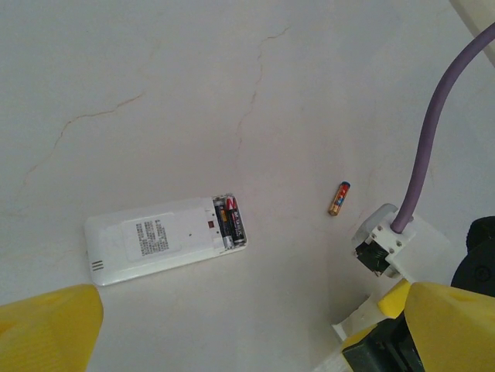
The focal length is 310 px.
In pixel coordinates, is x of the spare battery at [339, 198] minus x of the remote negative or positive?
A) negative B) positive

B

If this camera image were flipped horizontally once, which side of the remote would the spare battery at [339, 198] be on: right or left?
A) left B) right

A

